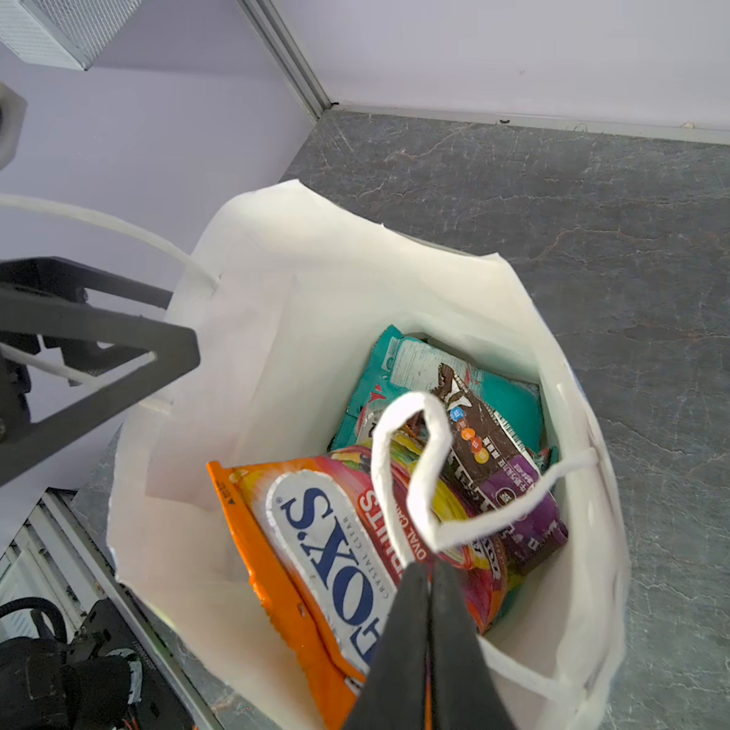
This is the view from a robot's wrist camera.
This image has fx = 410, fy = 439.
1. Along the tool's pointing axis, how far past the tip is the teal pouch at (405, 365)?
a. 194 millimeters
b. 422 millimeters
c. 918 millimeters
a
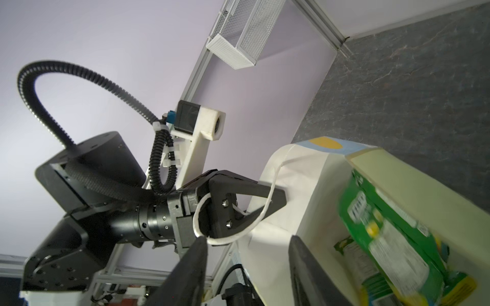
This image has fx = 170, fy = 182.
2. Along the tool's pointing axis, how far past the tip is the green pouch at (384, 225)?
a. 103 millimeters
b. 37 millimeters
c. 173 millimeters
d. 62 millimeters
d
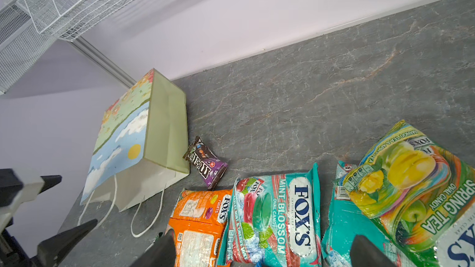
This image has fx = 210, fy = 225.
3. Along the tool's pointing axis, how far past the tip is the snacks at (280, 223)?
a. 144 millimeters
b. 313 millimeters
a
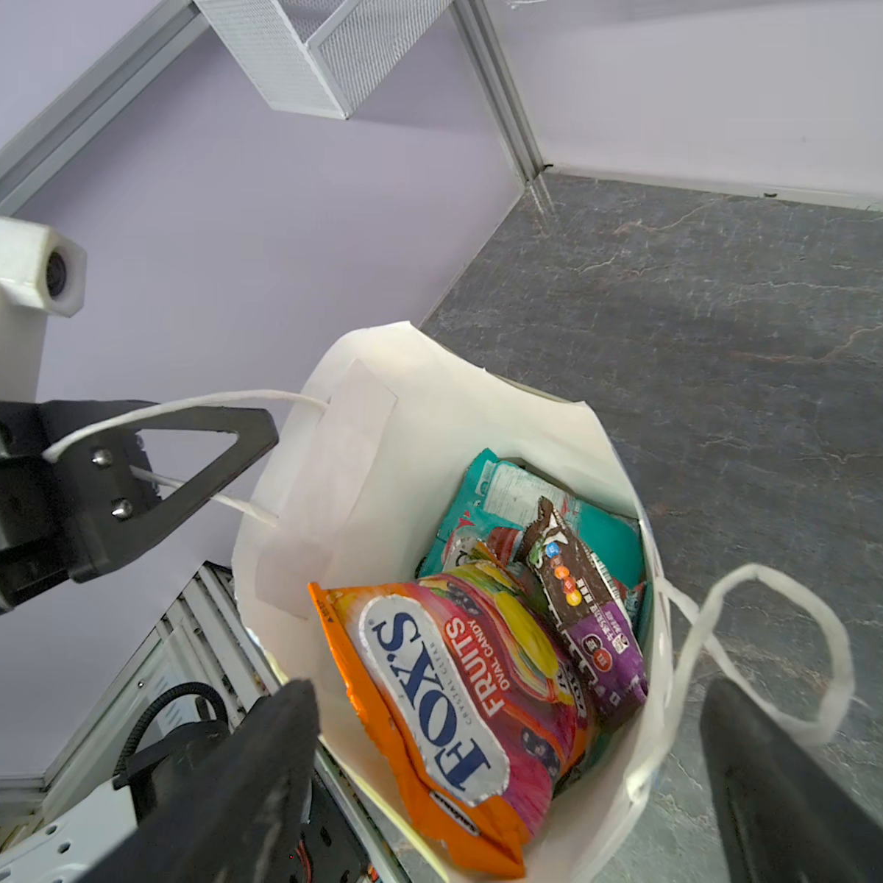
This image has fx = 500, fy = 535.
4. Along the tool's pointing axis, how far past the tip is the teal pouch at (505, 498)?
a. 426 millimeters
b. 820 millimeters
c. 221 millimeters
c
